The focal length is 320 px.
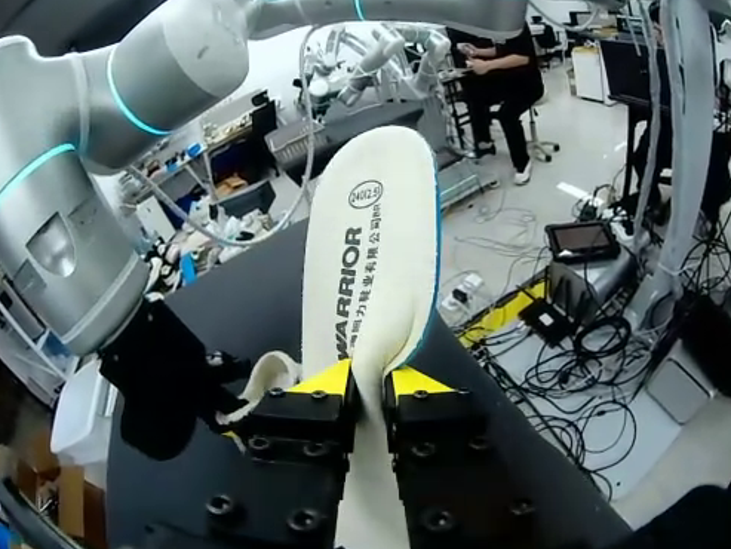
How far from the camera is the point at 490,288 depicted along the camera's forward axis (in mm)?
1372

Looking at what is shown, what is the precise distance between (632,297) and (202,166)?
14.868ft

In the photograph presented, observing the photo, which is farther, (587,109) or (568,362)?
(587,109)

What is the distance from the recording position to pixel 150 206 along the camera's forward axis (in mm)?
3141

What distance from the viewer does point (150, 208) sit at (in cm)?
314.7

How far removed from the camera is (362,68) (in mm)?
1250

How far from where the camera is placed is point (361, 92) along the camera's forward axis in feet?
4.63

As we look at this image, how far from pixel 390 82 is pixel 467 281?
144.1cm

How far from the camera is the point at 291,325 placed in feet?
1.67

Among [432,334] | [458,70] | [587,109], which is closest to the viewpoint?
[432,334]

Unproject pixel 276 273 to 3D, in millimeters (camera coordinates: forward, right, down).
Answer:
(641, -187, 0)

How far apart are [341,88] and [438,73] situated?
1.974ft

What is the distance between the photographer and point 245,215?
142.3 cm

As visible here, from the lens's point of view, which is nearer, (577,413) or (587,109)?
(577,413)

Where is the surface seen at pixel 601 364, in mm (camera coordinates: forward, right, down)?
(787, 767, 314)

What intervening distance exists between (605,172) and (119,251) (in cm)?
248.9

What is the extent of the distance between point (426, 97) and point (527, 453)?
1.92 meters

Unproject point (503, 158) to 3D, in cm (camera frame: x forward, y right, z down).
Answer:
(221.1, 110.5, -91.7)

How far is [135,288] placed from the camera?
0.17 metres

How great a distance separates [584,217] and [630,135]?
0.68 metres

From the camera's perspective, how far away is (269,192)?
1622mm

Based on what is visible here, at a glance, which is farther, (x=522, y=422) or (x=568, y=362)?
(x=568, y=362)

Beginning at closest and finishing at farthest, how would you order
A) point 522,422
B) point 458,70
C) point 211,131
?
1. point 522,422
2. point 458,70
3. point 211,131
